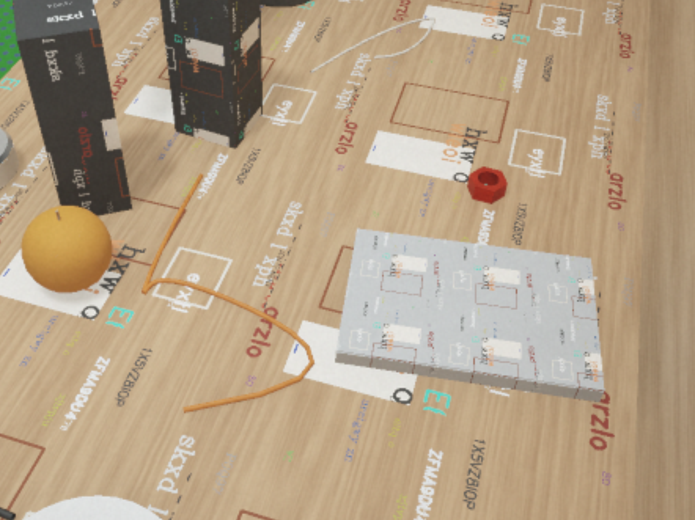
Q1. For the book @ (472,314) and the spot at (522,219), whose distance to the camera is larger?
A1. The spot at (522,219).

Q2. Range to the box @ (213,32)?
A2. Approximately 75.2 centimetres.

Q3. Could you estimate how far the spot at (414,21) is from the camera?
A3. Approximately 102.8 centimetres.

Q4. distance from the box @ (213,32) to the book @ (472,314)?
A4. Approximately 34.7 centimetres.

